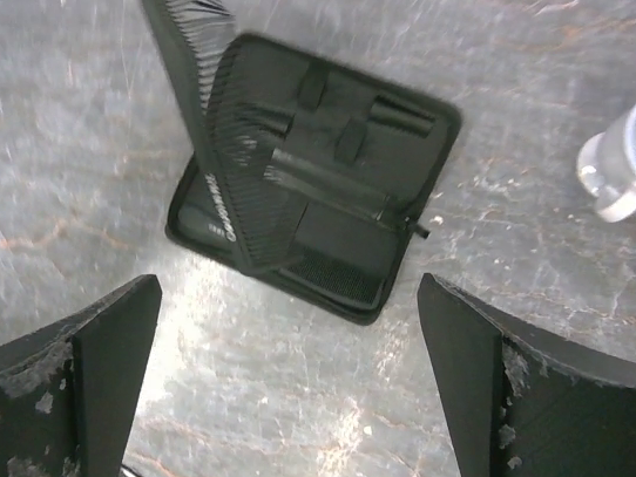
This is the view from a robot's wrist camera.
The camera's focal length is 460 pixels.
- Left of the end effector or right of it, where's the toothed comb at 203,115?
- Left, that's it.
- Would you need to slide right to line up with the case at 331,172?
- Yep
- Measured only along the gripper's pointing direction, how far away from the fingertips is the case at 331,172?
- Roughly 23.0 cm ahead of the tips.
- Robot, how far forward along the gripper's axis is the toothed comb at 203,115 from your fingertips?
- About 6.0 cm, forward only.
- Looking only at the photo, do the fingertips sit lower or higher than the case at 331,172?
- In the photo, the fingertips appear lower than the case at 331,172.
